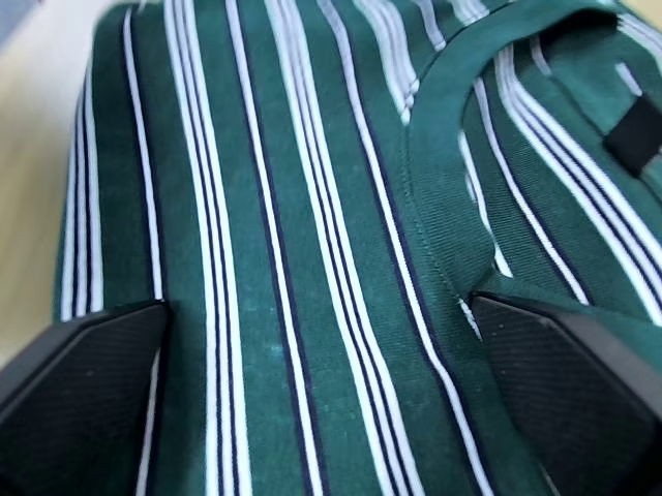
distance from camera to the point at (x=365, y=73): 0.127 meters
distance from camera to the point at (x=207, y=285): 0.099 meters
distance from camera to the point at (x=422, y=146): 0.116 meters
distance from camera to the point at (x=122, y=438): 0.075 meters
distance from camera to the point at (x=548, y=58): 0.130 meters
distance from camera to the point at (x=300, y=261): 0.102 meters
